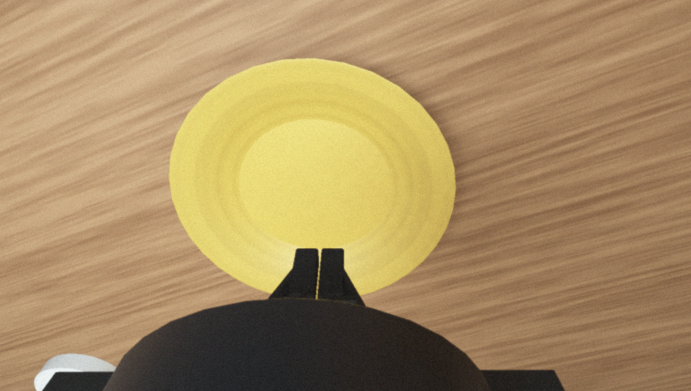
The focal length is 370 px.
Straight-line distance, the plate at (312,173) to pixel (143,302)? Report lengths in millimetres. Digits only.
Answer: 228
camera to the plate at (312,173) distance pls
Report lengths in millimetres. Digits only.
Answer: 278
At what distance from the camera does pixel (36,156) appear? Report lengths in millimetres. Digits only.
Answer: 276
Can you tell if pixel (7,320) is closer to the camera than pixel (462,232)? (yes/no)
Answer: No
Give the depth of pixel (495,236) relative to the camera. Report lengths in millimetres. Digits only.
Answer: 315
which one closer to camera, pixel (143,302) or pixel (669,175)?
Answer: pixel (669,175)
Q: distance between pixel (7,320) and pixel (669,175)? Report lengths in millimetres. Digits only.
Answer: 619
